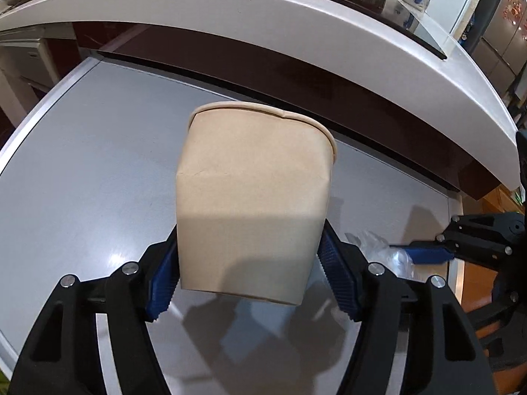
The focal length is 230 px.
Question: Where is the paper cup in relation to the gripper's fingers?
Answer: The paper cup is between the gripper's two fingers.

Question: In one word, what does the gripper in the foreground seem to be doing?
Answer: Grasping

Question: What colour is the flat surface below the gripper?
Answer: Grey

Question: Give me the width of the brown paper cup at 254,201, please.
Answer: 67 millimetres

